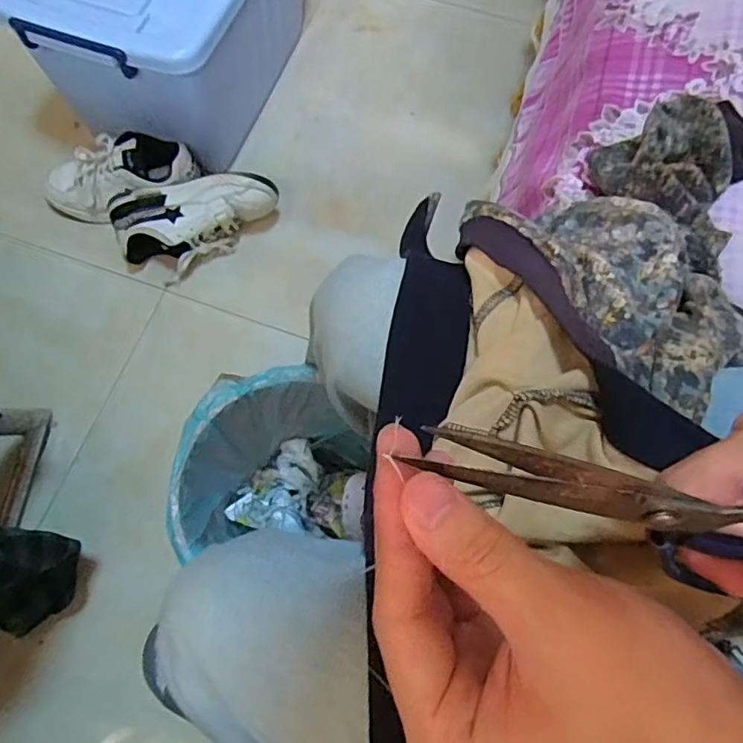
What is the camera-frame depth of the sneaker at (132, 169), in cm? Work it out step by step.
Opposite edges: (54, 209), (183, 144)
Real size across the view ≈ 24.6 cm
Apparent size = √((183 - 54)² + (209 - 144)²) = 144 px
Focal length ≈ 590 px
Depth = focal length · real size / apparent size = 590 · 24.6 / 144 = 100.8 cm
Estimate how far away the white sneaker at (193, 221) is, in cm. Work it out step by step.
Opposite edges: (110, 224), (279, 193)
Real size across the view ≈ 28.4 cm
Apparent size = √((279 - 110)² + (224 - 193)²) = 172 px
Depth = focal length · real size / apparent size = 590 · 28.4 / 172 = 97.4 cm
